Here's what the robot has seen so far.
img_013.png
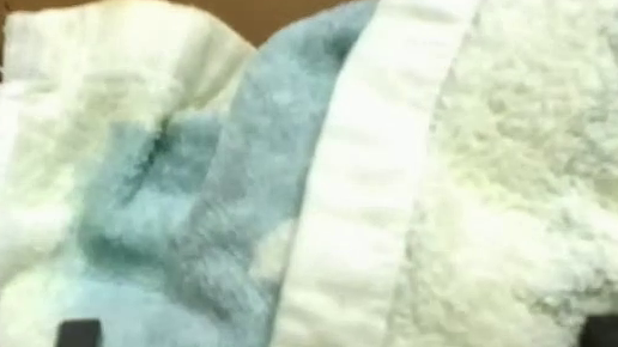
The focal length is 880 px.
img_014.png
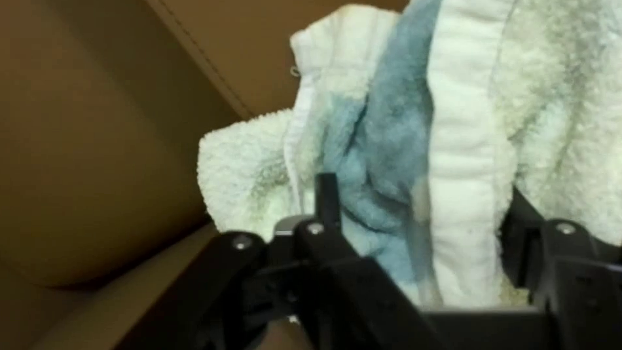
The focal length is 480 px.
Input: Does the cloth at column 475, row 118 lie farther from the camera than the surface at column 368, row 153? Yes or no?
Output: no
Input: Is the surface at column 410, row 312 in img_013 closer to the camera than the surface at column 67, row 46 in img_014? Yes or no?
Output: yes
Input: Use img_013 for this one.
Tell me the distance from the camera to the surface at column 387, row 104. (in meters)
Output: approx. 0.161m
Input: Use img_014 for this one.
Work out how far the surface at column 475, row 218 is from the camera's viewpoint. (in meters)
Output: approx. 0.138m
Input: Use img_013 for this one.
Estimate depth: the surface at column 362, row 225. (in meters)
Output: approx. 0.154m
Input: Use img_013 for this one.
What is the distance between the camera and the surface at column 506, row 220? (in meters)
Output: approx. 0.158m
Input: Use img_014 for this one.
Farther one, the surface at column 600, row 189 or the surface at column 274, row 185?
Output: the surface at column 274, row 185
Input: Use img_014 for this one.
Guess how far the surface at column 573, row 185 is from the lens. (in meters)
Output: approx. 0.143m
